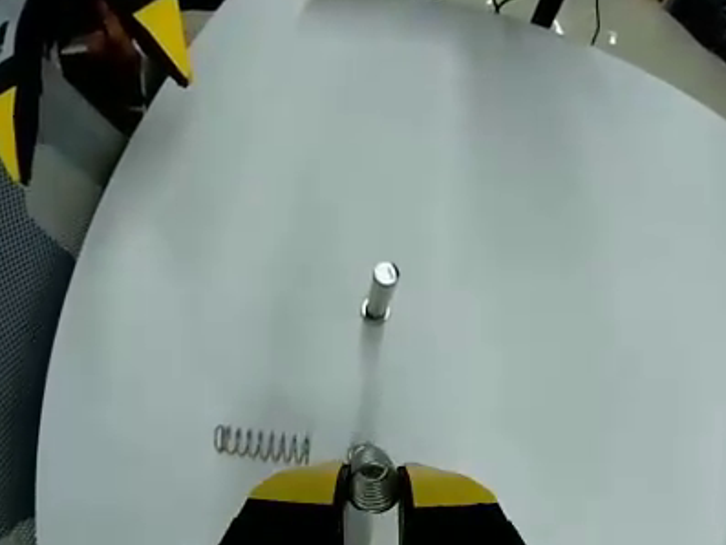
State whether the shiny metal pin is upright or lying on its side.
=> Upright
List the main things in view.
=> Two springs, a metal pin, a white table, gripper fingers
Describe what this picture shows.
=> A gripper with yellow-and-black fingers holds a metal coil spring over a white table, where a shiny metal pin stands and another spring lies.
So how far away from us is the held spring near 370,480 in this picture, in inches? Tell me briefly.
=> Roughly 4.2in.
